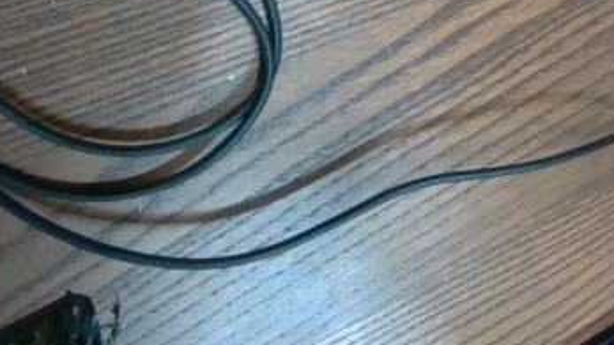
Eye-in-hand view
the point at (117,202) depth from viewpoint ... 8 in
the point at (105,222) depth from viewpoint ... 8 in
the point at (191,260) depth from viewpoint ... 9 in
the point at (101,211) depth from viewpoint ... 8 in
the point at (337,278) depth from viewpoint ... 10 in
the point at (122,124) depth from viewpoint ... 8 in
